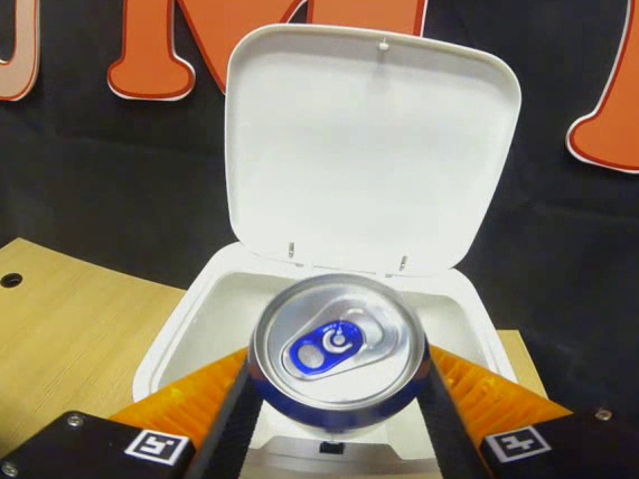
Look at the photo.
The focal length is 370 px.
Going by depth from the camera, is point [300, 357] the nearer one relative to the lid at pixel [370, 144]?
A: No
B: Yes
B: Yes
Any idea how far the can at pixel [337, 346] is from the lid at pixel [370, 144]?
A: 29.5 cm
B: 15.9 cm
B: 15.9 cm
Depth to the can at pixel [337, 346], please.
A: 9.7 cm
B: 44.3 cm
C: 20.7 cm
A: 9.7 cm
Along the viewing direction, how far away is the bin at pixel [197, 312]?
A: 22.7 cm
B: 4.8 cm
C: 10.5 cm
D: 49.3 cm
A: 22.7 cm
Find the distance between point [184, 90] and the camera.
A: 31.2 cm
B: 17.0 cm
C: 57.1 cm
A: 31.2 cm
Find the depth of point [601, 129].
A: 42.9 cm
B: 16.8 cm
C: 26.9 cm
C: 26.9 cm
